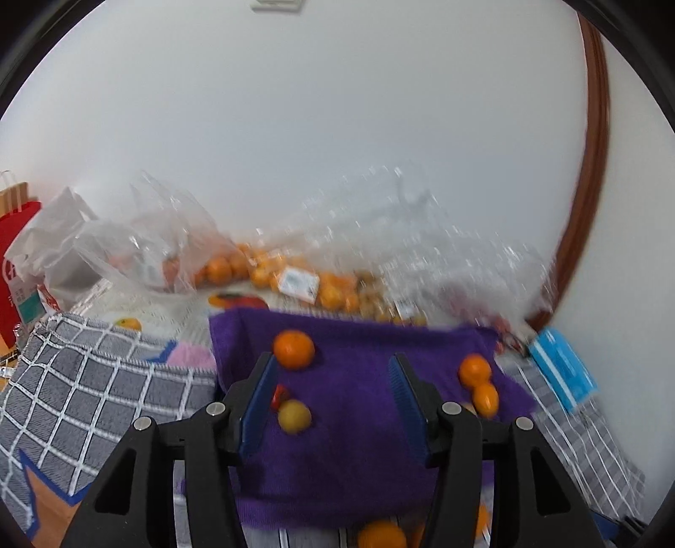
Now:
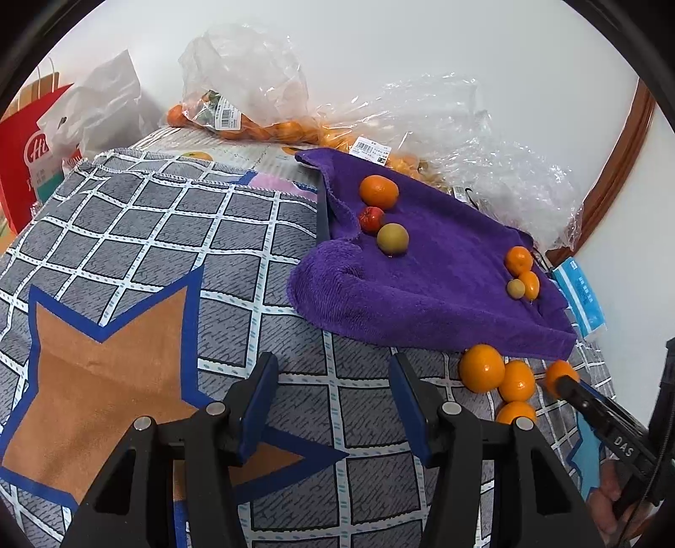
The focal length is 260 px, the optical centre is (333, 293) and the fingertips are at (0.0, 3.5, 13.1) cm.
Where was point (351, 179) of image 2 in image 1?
[264, 340]
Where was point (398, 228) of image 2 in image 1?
[298, 407]
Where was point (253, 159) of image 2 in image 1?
[178, 321]
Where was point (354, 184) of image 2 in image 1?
[267, 345]
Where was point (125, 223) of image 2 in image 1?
[74, 405]
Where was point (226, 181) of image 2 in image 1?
[148, 359]
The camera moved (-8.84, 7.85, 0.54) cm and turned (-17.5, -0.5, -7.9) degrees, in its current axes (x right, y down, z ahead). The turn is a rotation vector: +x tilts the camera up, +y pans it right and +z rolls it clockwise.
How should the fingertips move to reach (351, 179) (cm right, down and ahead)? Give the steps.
In image 1: (264, 340)
Lens distortion: small
With the camera's turn undone = (264, 340) rotated by (17.5, 0.5, 7.9) degrees = (266, 250)
Parallax in x = 266 - 351 = -85 px
Pixels from centre = 266 - 333 = -67 px
Depth = (focal length * move right - pixels from centre * move ahead) / parallax = (260 * (-8.84) - (-67) * 0.54) / (-85) = (-2298.4 - (-36.18)) / (-85) = -2262.22 / (-85) = 26.6 cm
Right of the camera: about 1.9 cm
Down from the camera: about -12.5 cm
From the fingertips = (right, down, depth) - fingertips = (1.9, -12.5, 26.6) - (0.0, 3.5, 13.1) = (1.9, -16.0, 13.5) cm
Between the fingers? no
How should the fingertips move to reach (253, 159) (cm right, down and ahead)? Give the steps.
In image 1: (178, 321)
Lens distortion: too large to triangulate
Depth by eye: about 25.6 cm
Right of the camera: about -9.1 cm
Down from the camera: about -15.1 cm
From the fingertips = (right, down, depth) - fingertips = (-9.1, -15.1, 25.6) - (0.0, 3.5, 13.1) = (-9.1, -18.6, 12.5) cm
Between the fingers? no
